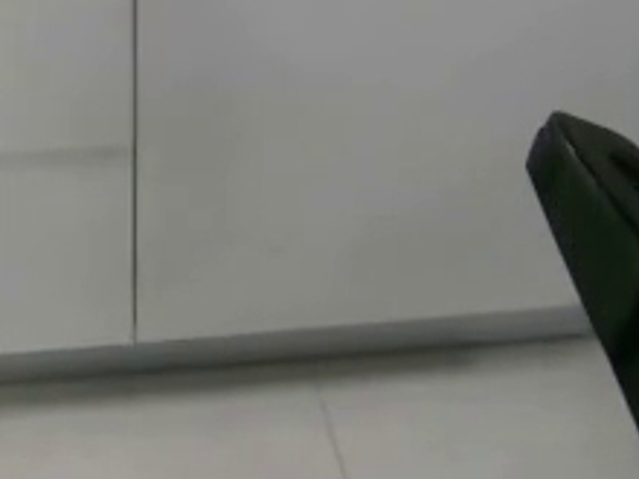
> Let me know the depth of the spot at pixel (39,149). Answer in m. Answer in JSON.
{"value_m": 0.616}
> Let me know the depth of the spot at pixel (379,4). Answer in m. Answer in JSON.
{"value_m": 0.615}
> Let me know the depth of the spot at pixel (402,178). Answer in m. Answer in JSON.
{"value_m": 0.720}
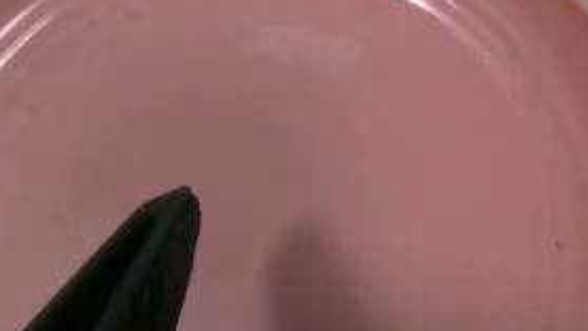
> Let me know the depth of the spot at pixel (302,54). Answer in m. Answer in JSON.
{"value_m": 0.156}
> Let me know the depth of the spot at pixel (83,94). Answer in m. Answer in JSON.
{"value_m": 0.170}
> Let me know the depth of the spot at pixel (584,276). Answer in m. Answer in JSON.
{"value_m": 0.122}
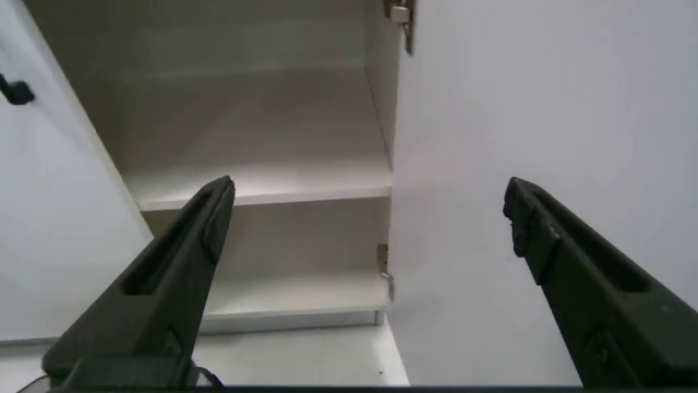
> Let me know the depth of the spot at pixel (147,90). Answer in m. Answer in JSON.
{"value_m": 0.710}
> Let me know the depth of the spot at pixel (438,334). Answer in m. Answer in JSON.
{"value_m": 0.400}
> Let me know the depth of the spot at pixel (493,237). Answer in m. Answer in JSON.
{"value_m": 0.249}
